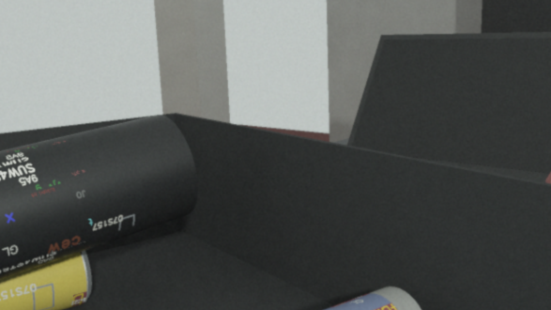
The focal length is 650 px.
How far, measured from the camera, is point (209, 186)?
1.908ft

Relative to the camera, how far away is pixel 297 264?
48.7 cm

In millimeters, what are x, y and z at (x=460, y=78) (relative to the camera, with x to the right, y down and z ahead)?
(249, -103, 862)

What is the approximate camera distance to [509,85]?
815 mm

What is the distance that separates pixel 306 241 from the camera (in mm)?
473

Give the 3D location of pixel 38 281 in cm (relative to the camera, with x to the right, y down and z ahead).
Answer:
(-15.9, 8.5, 43.8)

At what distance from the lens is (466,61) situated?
0.865 meters

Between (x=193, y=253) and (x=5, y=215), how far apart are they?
0.225 metres

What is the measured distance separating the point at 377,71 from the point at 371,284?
578 millimetres

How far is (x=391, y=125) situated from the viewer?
2.960ft

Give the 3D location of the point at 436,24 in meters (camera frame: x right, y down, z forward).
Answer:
(0.489, -0.393, 1.947)

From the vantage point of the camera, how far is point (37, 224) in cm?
38.5

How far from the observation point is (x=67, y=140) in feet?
1.380

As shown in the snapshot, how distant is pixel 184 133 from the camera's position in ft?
1.991
